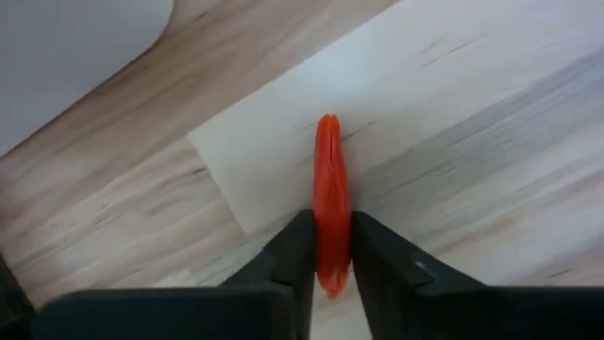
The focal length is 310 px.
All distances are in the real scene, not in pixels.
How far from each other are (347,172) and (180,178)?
0.06m

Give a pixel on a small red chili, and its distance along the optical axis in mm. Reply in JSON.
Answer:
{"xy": [329, 204], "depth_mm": 99}

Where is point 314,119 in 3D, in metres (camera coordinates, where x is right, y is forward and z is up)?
(0.003, 0.107, 0.019)

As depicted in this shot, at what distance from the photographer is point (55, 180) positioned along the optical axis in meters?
0.13

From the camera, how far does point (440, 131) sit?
0.10 meters

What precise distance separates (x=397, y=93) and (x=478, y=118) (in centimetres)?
2.7

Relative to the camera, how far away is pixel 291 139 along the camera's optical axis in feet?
0.36

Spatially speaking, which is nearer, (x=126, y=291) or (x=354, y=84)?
(x=126, y=291)

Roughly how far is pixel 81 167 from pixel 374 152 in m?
0.12

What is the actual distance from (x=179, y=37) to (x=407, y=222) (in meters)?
0.10

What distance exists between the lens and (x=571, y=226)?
10.0cm

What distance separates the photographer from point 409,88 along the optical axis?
102mm

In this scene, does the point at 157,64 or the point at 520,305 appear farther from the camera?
the point at 157,64

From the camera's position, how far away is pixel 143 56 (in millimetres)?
113

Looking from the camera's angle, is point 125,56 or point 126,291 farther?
point 125,56

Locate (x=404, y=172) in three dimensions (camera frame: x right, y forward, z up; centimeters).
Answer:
(3.4, 10.6, 0.0)

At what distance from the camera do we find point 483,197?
0.10 metres

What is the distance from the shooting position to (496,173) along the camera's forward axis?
0.10 meters
